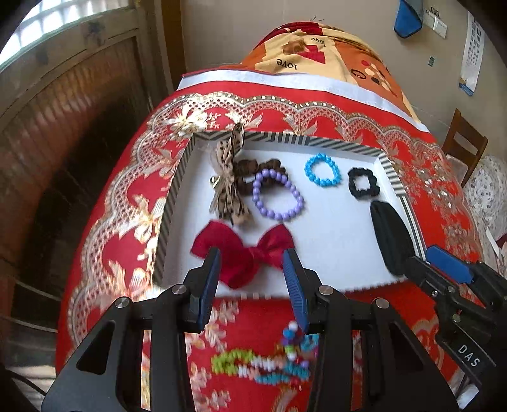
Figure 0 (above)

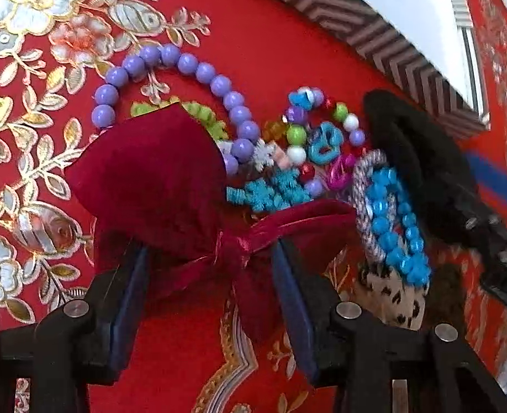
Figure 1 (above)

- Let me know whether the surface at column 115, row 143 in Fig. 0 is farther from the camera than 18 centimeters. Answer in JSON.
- {"value": true}
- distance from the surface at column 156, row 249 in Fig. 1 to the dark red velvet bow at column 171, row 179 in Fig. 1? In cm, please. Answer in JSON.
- {"value_cm": 2.3}
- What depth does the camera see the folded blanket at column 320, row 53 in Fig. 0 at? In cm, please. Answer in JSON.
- {"value_cm": 38.1}
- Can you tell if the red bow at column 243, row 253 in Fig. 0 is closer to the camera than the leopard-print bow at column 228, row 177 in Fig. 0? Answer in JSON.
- {"value": true}
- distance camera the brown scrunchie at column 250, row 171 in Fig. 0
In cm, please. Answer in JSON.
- {"value_cm": 25.3}
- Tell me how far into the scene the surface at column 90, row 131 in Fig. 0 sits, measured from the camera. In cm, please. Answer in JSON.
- {"value_cm": 30.2}
